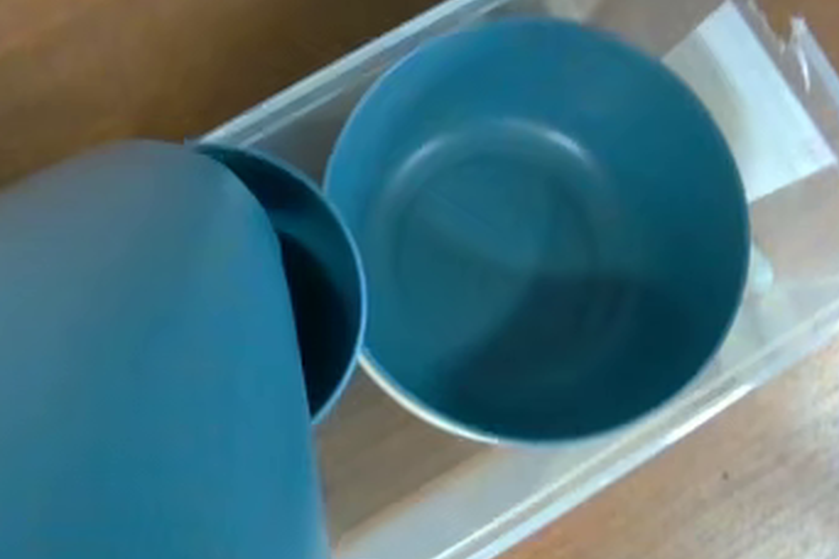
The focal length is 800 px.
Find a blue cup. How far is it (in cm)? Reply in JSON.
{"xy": [533, 187], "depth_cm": 37.1}
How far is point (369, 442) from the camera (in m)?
0.387
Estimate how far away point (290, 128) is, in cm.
31.1
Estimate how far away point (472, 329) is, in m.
0.365
